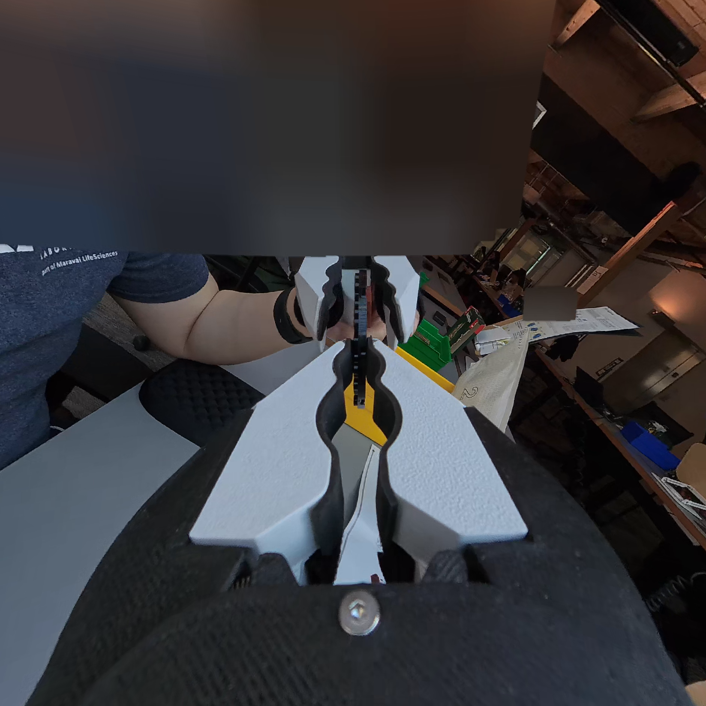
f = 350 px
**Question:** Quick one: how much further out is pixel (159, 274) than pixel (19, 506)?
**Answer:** roughly 118 mm

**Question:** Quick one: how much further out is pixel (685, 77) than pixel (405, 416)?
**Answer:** roughly 3374 mm

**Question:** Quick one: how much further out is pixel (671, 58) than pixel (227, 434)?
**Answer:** roughly 2707 mm

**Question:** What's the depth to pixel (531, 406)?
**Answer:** roughly 3250 mm

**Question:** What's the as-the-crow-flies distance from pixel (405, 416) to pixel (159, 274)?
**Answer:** roughly 387 mm

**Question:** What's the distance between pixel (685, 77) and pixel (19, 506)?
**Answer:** roughly 5553 mm

